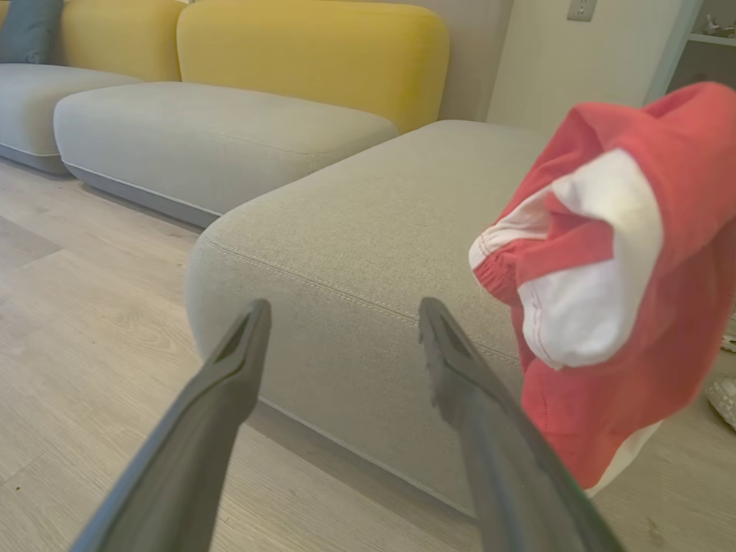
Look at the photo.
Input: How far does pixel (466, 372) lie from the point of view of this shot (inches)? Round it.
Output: 3 in
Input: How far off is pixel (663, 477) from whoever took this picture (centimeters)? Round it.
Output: 65 cm
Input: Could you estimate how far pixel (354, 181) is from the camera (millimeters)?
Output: 652 mm
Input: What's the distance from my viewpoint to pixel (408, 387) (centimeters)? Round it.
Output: 42 cm
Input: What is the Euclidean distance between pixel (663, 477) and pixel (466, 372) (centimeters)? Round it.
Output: 81 cm
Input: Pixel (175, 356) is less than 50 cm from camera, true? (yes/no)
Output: no
